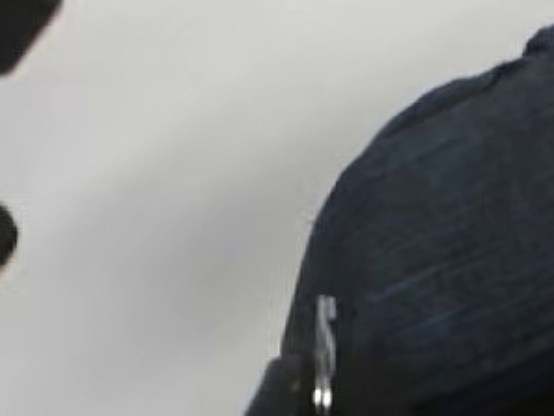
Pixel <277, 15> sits 47.3cm from the camera.
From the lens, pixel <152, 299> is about 36.8cm away.
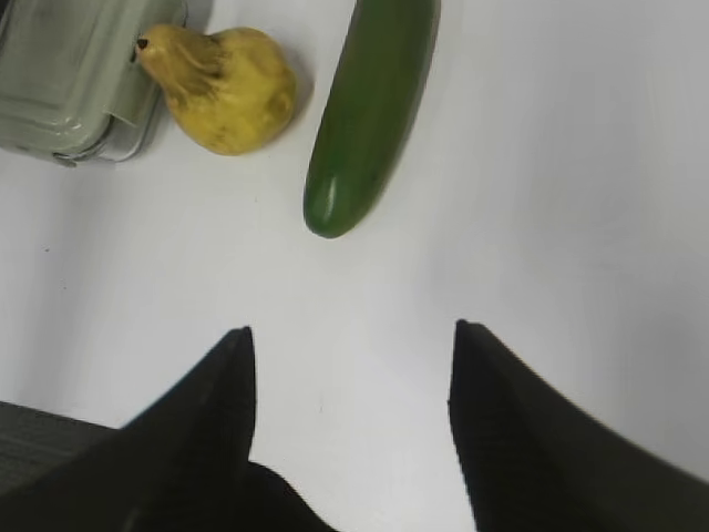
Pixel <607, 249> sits 28.3cm from the camera.
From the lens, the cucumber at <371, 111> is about 29.2cm away.
